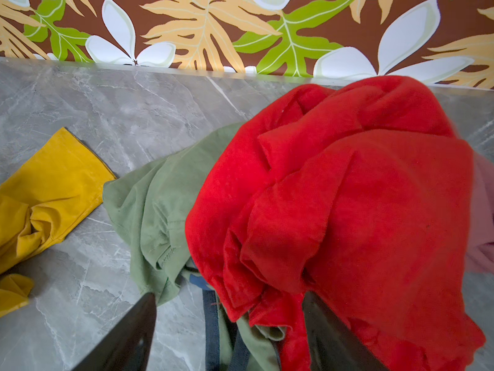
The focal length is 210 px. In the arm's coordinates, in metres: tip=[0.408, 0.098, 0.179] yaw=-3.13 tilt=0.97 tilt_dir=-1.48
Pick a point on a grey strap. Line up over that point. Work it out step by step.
Grey strap: pixel (209, 320)
Spot straight below the gripper: (236, 304)
Gap right in the picture ~ -0.033 m
Gap up in the picture ~ -0.014 m
Picture right, in the arm's axes = (cos(yaw), sin(yaw)) = (cos(-3.13), sin(-3.13)) = (-1.000, -0.012)
Picture up, in the arm's axes = (-sin(yaw), cos(yaw)) = (0.012, -1.000)
Move = gap right * picture right + gap up * picture up = -0.033 * (-1.000, -0.012) + (-0.014) * (0.012, -1.000) = (0.033, 0.014) m
New position = tip + move = (0.408, 0.098) + (0.033, 0.014) = (0.441, 0.112) m
Length of the move = sqrt(0.033**2 + 0.014**2) = 0.036 m
Lined up before the move (within 0.02 m)? 0.036 >= 0.02, so no
